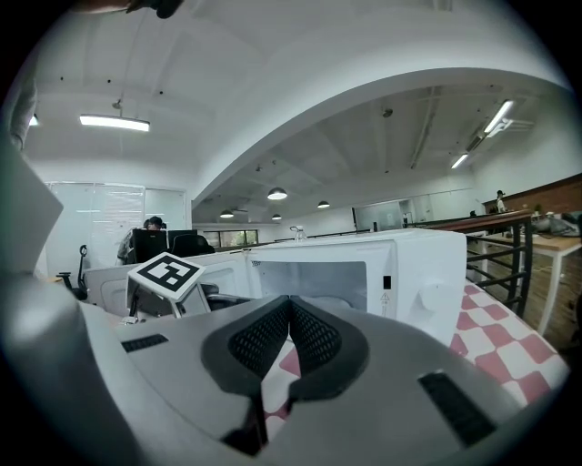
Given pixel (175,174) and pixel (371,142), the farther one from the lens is pixel (371,142).
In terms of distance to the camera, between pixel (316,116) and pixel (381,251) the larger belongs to pixel (316,116).
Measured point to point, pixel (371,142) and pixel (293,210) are 406.3 centimeters apart.
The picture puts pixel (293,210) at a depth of 620.3 centimeters.
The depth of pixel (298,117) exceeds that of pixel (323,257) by 85.6 centimeters.
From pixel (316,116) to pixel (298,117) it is 17.5 centimeters.
